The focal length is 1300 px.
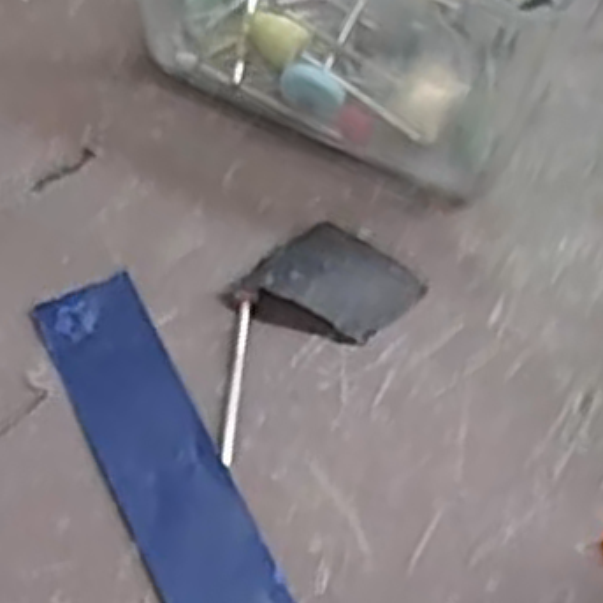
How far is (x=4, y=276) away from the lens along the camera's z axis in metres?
0.26

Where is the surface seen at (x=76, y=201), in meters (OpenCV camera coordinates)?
(-0.047, -0.021, 0.275)

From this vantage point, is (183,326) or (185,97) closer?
(183,326)

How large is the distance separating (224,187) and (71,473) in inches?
2.92

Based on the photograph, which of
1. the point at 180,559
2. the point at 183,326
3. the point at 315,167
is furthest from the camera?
the point at 315,167

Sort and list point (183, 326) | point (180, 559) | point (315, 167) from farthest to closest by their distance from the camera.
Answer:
point (315, 167)
point (183, 326)
point (180, 559)

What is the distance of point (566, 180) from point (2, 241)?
0.12 metres

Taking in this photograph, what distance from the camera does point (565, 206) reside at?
0.28 m

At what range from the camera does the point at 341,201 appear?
11.02 inches

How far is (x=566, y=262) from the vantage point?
274 millimetres

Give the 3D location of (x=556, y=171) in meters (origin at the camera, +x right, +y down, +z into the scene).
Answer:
(0.056, -0.029, 0.288)

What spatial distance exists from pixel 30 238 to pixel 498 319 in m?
0.10

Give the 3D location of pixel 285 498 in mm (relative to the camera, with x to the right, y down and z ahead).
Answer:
(-3, 36, 239)

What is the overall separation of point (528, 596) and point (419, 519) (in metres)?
0.02

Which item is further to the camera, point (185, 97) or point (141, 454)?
point (185, 97)

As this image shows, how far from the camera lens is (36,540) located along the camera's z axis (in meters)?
0.23

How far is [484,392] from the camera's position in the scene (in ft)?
0.83

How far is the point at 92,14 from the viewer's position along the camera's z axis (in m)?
0.30

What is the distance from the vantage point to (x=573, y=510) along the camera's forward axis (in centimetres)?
24.2

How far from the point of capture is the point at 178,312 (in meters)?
0.26

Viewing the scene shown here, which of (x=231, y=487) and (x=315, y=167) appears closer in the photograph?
(x=231, y=487)

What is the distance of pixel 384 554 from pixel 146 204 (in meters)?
0.09

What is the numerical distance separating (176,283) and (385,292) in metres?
0.04
